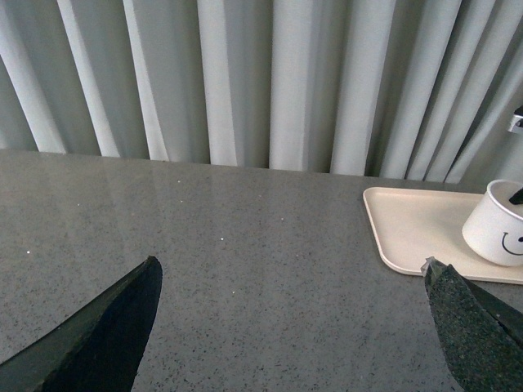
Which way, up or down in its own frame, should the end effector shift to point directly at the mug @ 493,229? down
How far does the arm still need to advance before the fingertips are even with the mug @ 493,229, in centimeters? 25.8 cm
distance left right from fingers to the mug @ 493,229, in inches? 11.3 in right
